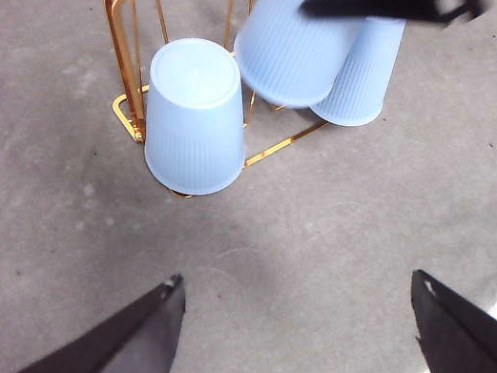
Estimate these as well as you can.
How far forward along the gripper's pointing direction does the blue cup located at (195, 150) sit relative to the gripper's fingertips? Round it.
7 inches

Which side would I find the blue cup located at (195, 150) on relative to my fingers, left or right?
left

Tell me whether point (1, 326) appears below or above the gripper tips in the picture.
below

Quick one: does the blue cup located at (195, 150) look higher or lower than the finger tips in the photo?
higher

